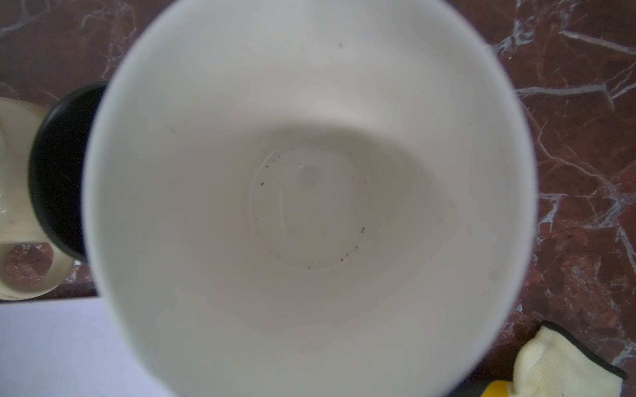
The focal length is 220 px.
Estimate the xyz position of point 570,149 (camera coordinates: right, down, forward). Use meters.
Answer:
(0.233, -0.042, 0.200)

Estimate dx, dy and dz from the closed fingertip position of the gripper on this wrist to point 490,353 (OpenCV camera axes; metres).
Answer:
(0.162, 0.076, 0.104)

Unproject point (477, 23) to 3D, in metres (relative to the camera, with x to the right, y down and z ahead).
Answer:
(0.157, -0.154, 0.210)

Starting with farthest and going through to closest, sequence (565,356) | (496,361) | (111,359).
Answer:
1. (111,359)
2. (496,361)
3. (565,356)

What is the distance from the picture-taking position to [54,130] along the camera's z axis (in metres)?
0.122

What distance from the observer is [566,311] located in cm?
19.5

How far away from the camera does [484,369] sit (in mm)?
198

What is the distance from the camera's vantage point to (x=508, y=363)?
0.196 m

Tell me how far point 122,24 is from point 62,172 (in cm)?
20.3

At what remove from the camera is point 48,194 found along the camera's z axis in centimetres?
12.2

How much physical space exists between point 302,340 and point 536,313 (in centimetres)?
24.7

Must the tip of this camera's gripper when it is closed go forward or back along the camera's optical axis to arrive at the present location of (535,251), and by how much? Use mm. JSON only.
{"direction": "forward", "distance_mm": 104}

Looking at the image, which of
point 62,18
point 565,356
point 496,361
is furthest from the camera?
point 62,18

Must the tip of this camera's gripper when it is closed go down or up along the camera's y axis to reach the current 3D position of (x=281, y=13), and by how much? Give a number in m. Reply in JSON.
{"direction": "up", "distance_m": 0.087}

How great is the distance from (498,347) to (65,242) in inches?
12.68

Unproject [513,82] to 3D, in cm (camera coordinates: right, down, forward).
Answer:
(18.7, -10.1, 20.5)

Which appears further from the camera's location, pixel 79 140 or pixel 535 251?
pixel 535 251

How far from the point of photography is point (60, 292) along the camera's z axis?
234 millimetres

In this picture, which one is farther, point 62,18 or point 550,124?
point 62,18

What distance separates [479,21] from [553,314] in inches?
10.06

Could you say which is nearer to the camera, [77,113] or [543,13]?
[77,113]

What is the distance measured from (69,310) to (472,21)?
1.567 ft

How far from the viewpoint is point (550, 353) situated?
176mm

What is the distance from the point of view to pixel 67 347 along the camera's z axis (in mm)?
228

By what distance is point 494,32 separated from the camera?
0.683 ft

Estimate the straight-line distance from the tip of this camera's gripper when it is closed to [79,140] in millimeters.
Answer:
163
